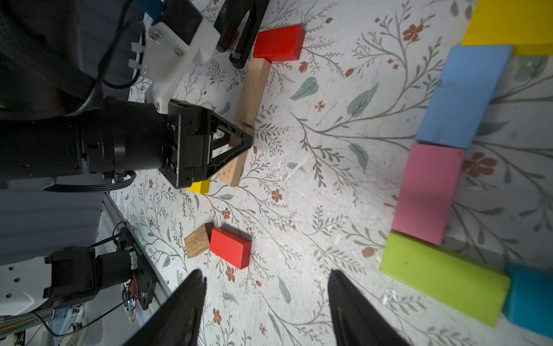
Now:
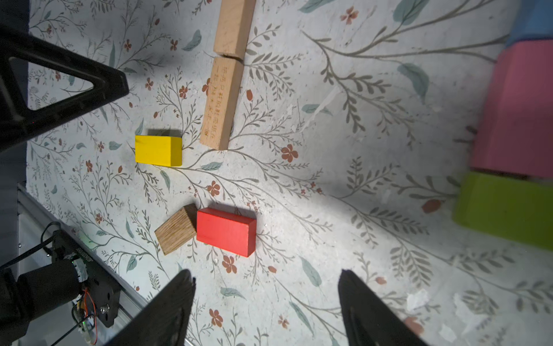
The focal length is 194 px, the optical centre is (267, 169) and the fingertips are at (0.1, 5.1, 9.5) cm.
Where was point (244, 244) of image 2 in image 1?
[239, 259]
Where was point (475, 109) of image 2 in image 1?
[398, 183]
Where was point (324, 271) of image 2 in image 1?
[293, 291]
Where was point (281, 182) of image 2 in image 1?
[269, 216]
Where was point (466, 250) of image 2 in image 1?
[391, 293]
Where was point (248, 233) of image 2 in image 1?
[242, 251]
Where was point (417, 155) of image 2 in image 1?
[359, 211]
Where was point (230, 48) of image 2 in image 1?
[244, 119]
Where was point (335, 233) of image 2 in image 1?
[303, 261]
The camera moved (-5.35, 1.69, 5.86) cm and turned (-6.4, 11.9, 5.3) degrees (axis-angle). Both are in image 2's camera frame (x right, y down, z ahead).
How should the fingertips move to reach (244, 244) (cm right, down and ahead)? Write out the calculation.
Match in image 1: (239, 259)
Lens distortion: small
With the camera's turn undone = (239, 259) rotated by (6.4, -11.9, -5.3) degrees = (206, 241)
Shift in x = 206 - 244 = -38 px
Pixels from centre = 206 - 267 = -61 px
Depth = (focal length × move right - pixels from centre × move ahead) / shift = (194 × (-5.35) - (-61) × 5.86) / (-38) = (-1037.9 - (-357.46)) / (-38) = -680.44 / (-38) = 17.9 cm
Right of the camera ≈ -2.2 cm
Down from the camera ≈ 6.4 cm
Offset = (right, down, depth) - fingertips = (-2.2, 6.4, 17.9) - (0.1, 5.1, 9.5) = (-2.3, 1.3, 8.4) cm
Between the fingers? no
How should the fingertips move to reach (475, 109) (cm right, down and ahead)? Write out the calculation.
Match in image 1: (398, 183)
Lens distortion: small
With the camera's turn undone = (398, 183) rotated by (6.4, -11.9, -5.3) degrees = (346, 152)
Shift in x = 346 - 475 = -129 px
Pixels from centre = 346 - 267 = 79 px
Depth = (focal length × move right - pixels from centre × move ahead) / shift = (194 × (-5.35) - 79 × 5.86) / (-129) = (-1037.9 - 462.94) / (-129) = -1500.84 / (-129) = 11.6 cm
Right of the camera ≈ 12.5 cm
Down from the camera ≈ -3.3 cm
Offset = (right, down, depth) - fingertips = (12.5, -3.3, 11.6) - (0.1, 5.1, 9.5) = (12.4, -8.4, 2.1) cm
Between the fingers? no
